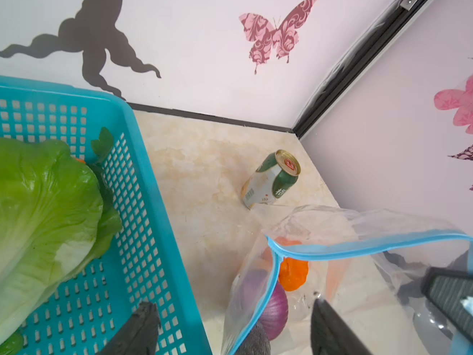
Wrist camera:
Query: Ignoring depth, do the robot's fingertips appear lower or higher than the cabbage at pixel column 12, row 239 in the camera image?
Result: In the camera image, the robot's fingertips appear lower than the cabbage at pixel column 12, row 239.
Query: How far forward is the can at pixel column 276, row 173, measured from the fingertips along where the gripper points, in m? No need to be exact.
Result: Looks like 0.30 m.
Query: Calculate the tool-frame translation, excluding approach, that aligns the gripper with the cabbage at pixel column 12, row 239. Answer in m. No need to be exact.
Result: You'd move 0.17 m to the left and 0.04 m down.
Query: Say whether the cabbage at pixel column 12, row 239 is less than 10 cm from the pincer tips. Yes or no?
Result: No
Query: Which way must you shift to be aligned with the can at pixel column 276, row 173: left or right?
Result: It's right for the can at pixel column 276, row 173.
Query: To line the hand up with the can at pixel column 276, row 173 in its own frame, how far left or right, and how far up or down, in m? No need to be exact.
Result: The sideways and vertical offset from the gripper's axis to the can at pixel column 276, row 173 is 0.08 m to the right and 0.09 m down.
